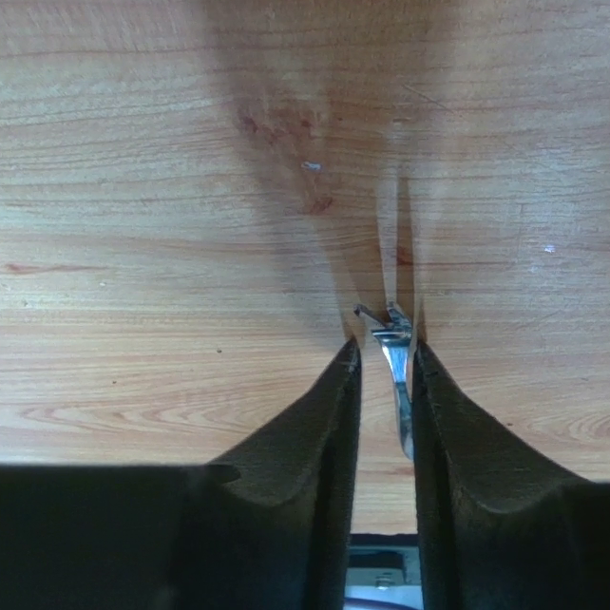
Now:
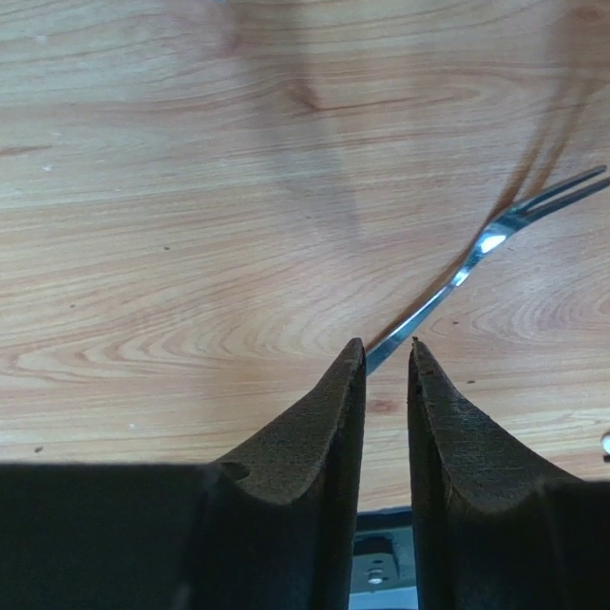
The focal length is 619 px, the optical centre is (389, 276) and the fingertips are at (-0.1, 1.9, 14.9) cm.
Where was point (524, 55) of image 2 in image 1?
out of view
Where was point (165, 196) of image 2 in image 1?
[225, 314]
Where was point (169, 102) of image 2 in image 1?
[242, 245]
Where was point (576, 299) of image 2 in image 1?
out of view
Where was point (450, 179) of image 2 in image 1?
[537, 325]
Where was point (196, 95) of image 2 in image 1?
[273, 242]
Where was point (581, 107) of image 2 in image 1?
out of view
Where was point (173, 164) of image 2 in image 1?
[237, 292]
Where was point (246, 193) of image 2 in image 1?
[312, 319]
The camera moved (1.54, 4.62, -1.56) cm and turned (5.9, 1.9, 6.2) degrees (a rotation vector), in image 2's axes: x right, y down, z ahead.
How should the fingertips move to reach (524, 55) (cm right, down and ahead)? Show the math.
Match in image 1: out of view, so can't triangulate
Depth ≈ 13.0 cm
Right of the camera = (x - centre x) * depth / focal length = (524 - 389) * 13.0 / 619 = 2.8 cm
Down from the camera = (y - centre y) * depth / focal length = (55 - 276) * 13.0 / 619 = -4.6 cm
Offset = (right, down, depth) - fingertips = (2.8, -4.6, 13.0) - (-0.1, 1.9, 14.9) = (2.9, -6.5, -1.9) cm
Between the fingers? no
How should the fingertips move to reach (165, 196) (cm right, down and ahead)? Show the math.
Match in image 1: (225, 314)
Lens distortion: small
With the camera's turn undone = (225, 314) rotated by (-5.9, -1.9, -6.2) degrees = (209, 398)
Shift in y = 398 - 196 = 202 px
Pixels from centre = 398 - 276 = 122 px
Depth = (focal length * move down - pixels from centre * move ahead) / shift = (619 * 4.62 - 122 * (-1.56)) / 202 = (2859.78 - (-190.32)) / 202 = 3050.1 / 202 = 15.1 cm
Right of the camera = (x - centre x) * depth / focal length = (165 - 389) * 15.1 / 619 = -5.5 cm
Down from the camera = (y - centre y) * depth / focal length = (196 - 276) * 15.1 / 619 = -2.0 cm
Offset = (right, down, depth) - fingertips = (-5.5, -2.0, 15.1) - (-0.1, 1.9, 14.9) = (-5.4, -3.9, 0.2) cm
Between the fingers? no
